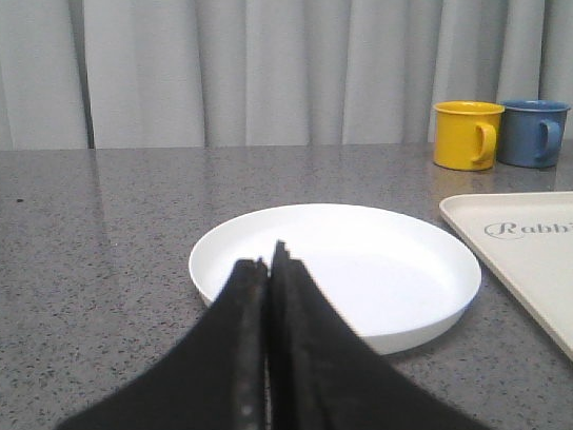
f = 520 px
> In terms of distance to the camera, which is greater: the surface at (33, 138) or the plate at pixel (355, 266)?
the surface at (33, 138)
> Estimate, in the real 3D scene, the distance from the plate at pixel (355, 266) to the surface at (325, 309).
11.1in
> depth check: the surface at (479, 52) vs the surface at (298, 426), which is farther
the surface at (479, 52)
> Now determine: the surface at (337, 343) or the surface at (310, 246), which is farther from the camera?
the surface at (310, 246)
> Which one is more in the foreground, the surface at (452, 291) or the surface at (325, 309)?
the surface at (325, 309)
